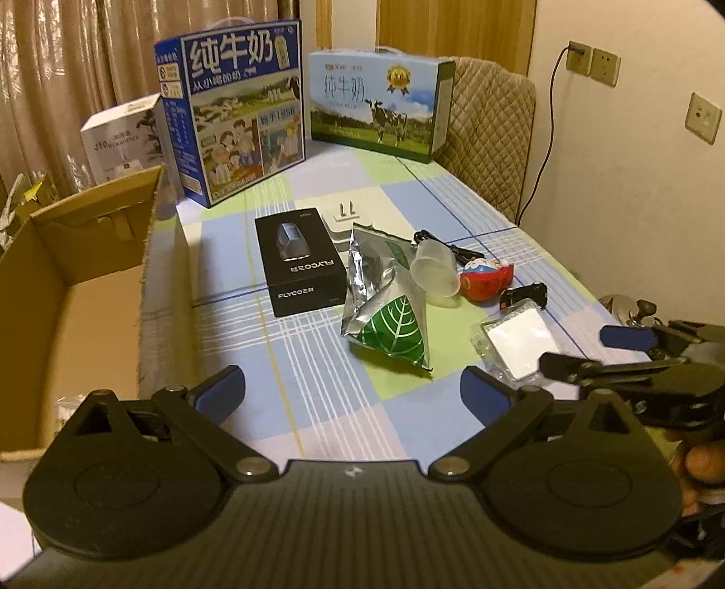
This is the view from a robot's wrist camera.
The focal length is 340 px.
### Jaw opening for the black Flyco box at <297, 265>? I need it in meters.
roughly 0.077 meters

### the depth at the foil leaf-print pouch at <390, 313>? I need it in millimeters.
roughly 296 millimeters

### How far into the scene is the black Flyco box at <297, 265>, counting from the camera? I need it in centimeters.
roughly 33.1 centimeters

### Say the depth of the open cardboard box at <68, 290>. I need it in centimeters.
roughly 34.4 centimeters

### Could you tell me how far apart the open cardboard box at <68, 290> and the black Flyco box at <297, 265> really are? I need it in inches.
roughly 13.4 inches

